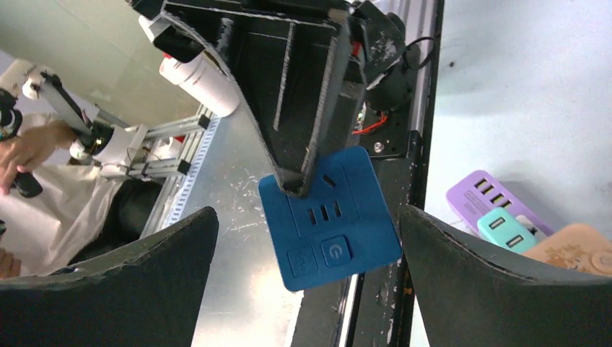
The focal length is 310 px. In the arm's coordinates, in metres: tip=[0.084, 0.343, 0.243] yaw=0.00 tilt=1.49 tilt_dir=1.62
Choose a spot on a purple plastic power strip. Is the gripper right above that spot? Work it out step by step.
Purple plastic power strip: pixel (478, 194)
Going straight down, the gripper lands at: (308, 212)
Offset right in the picture: about 0.071 m
Offset up in the picture: about 0.087 m
Picture right, in the arm's axes = (cos(yaw), sin(yaw)) = (cos(0.00), sin(0.00)) = (1.000, 0.000)
Picture up, in the arm's axes = (-sin(yaw), cos(yaw)) = (0.000, 1.000)
Move = offset right * picture right + offset up * picture up = 0.071 * (1.000, 0.000) + 0.087 * (0.000, 1.000) = (0.071, 0.087) m
Goal = tip + move = (0.084, 0.343) + (0.071, 0.087) = (0.155, 0.430) m
Length of the move = sqrt(0.071^2 + 0.087^2) = 0.112 m
Lined up (within 0.02 m)? 0.112 >= 0.02, so no
